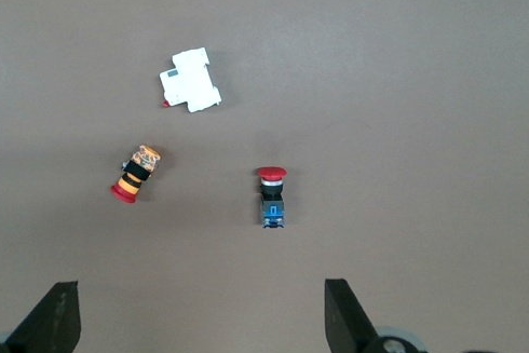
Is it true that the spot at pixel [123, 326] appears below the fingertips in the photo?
Yes.
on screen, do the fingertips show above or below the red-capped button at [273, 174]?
In the picture, the fingertips are below the red-capped button at [273, 174].
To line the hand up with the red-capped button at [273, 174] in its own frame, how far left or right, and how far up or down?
Move the gripper 7.3 centimetres right and 3.7 centimetres down.
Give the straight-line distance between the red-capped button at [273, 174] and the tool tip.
39.8 centimetres, roughly.
